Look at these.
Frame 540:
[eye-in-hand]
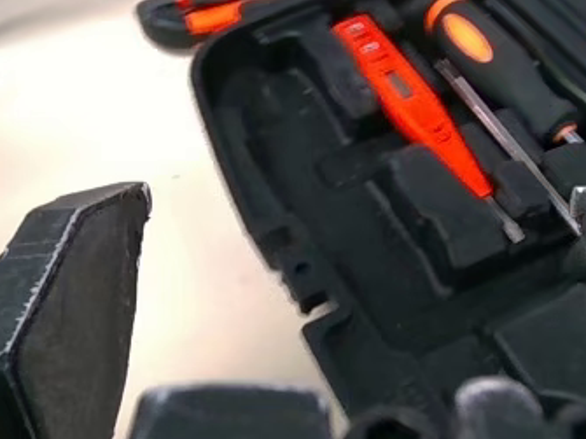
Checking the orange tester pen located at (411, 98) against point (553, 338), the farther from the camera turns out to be the orange tester pen located at (411, 98).
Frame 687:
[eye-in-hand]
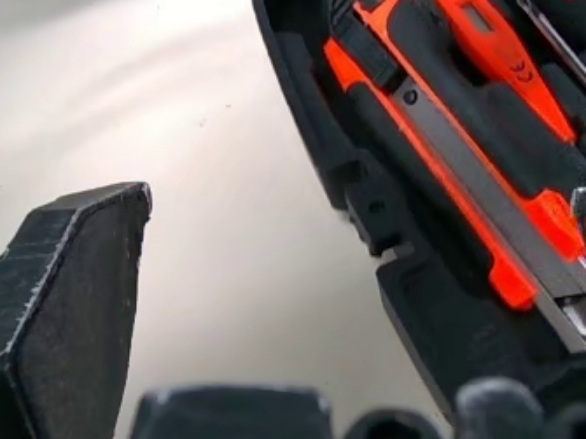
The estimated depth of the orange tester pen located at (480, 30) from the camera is 238 millimeters.
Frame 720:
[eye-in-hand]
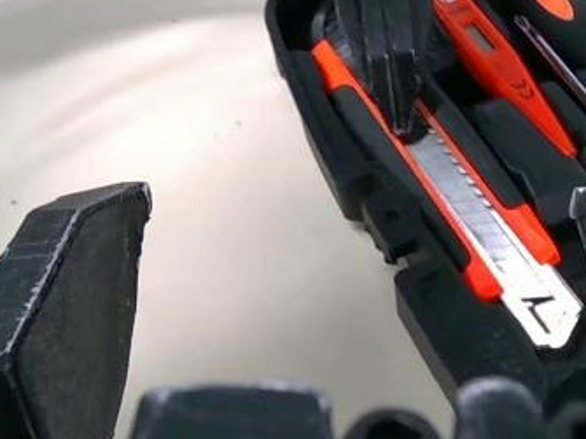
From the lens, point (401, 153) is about 232 millimeters away.
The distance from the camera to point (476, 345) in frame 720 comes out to 190 millimeters.
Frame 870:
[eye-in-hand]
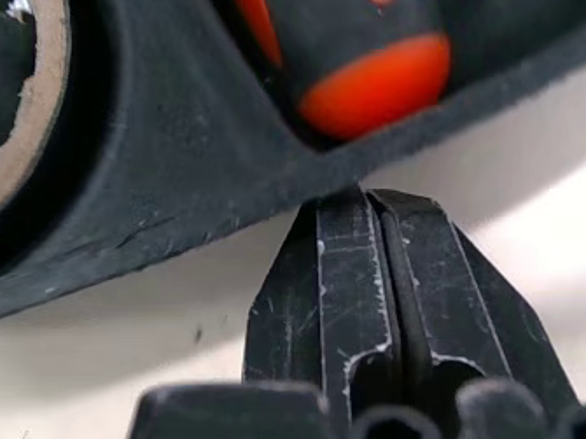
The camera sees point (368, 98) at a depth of 90 millimeters.
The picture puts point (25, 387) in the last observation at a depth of 105 millimeters.
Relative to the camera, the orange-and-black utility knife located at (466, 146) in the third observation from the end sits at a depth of 211 millimeters.
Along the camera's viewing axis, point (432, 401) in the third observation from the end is 191 millimeters out.
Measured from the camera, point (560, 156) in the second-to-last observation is 223 millimeters away.
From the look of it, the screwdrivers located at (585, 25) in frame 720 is 252 millimeters from the camera.
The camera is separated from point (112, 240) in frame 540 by 87 millimeters.
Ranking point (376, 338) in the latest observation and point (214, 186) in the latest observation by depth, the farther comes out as point (214, 186) in the latest observation.
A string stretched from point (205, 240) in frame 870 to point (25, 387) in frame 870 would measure 41 millimeters.
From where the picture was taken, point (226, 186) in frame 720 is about 247 millimeters away.
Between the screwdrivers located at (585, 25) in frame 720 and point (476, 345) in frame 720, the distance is 137 millimeters.
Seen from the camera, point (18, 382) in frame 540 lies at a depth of 60 millimeters.
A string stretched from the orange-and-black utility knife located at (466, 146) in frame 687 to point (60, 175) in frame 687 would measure 138 millimeters.
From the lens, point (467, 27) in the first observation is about 273 millimeters away.
